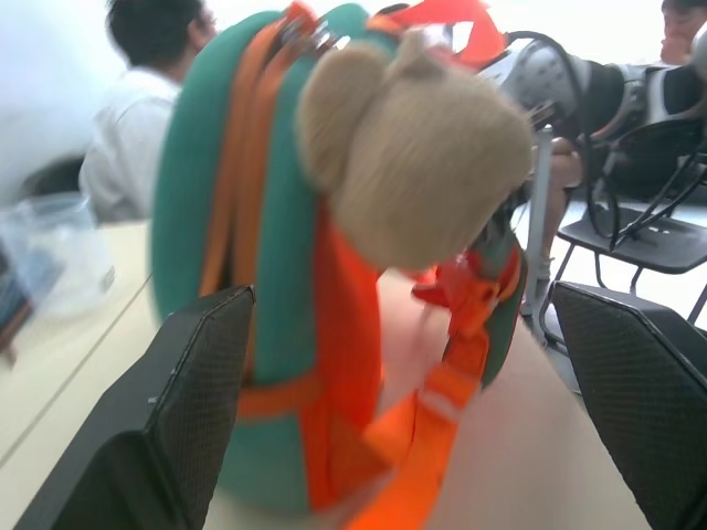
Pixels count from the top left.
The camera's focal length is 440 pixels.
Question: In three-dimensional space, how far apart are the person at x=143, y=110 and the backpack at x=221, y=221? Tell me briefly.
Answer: The distance is about 31.6 in.

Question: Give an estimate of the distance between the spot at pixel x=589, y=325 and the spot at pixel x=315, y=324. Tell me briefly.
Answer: Looks like 4.2 in.

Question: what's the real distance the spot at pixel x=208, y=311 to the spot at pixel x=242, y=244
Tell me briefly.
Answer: It's about 3.4 in.

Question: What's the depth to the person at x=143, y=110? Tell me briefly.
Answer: That's 32.5 in.

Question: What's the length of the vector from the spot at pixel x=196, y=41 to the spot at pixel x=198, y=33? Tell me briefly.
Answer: The distance is about 0.6 in.

